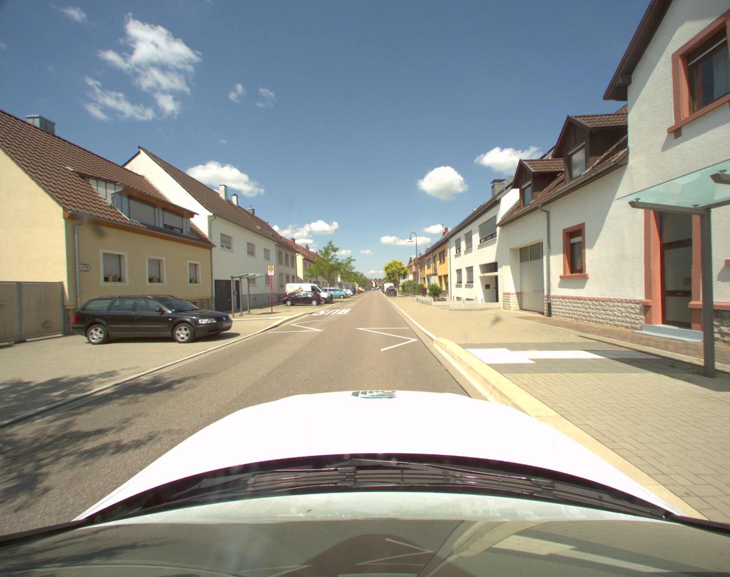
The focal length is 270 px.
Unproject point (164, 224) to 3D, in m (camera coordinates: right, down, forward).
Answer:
(-12.20, -3.62, 16.20)

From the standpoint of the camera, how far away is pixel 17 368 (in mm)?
5974

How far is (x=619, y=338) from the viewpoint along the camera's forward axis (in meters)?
6.89

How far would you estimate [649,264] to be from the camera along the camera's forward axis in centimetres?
734

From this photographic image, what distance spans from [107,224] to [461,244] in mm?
23609

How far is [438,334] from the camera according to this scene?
848 centimetres

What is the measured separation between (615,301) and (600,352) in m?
4.09

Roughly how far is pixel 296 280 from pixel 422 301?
907 inches

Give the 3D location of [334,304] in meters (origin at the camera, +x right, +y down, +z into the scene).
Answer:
(-3.94, 1.88, 30.33)

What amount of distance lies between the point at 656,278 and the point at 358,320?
1039 centimetres

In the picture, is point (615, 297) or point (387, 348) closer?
point (387, 348)

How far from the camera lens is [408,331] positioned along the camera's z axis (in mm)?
9646

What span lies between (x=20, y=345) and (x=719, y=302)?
19153mm

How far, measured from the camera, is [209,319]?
8636 millimetres

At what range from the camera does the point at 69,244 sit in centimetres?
1080

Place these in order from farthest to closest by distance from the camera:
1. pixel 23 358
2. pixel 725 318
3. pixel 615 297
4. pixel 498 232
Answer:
pixel 498 232, pixel 615 297, pixel 23 358, pixel 725 318

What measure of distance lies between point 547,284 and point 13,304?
19.9 meters

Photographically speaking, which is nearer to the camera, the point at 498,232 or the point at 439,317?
the point at 439,317

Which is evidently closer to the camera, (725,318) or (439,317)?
(725,318)

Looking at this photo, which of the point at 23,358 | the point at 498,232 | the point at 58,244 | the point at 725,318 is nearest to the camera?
the point at 725,318

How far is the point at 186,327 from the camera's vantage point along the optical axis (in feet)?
27.5

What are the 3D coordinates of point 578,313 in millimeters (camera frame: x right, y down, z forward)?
(7664, 972, 10050)

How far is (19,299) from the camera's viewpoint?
9.31 meters
